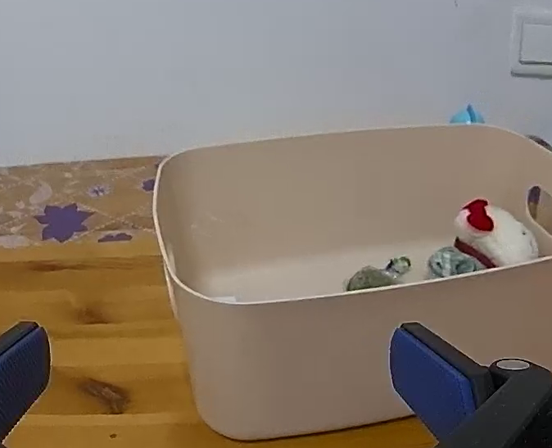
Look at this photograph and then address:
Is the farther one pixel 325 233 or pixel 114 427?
pixel 325 233

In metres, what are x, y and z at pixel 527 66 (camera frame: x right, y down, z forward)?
(0.343, -0.205, 0.758)

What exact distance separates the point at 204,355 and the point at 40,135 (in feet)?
1.617

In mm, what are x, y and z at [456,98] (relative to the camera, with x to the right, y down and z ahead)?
(238, -160, 766)

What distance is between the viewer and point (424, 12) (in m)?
0.705

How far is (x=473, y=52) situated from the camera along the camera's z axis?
2.425 feet

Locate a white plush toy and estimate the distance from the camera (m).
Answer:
(499, 235), 0.439 m

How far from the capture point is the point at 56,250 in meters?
0.547

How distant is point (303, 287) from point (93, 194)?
281mm

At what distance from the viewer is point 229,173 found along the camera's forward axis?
18.36 inches

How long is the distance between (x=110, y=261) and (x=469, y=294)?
0.333 meters

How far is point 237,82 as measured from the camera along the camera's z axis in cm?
71.2

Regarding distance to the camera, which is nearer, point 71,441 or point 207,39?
point 71,441

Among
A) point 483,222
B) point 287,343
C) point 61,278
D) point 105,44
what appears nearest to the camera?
point 287,343

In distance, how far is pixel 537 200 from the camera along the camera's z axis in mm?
464

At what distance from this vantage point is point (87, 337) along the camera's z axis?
1.453 ft

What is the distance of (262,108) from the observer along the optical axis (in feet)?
2.402

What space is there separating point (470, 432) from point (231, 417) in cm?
27.4
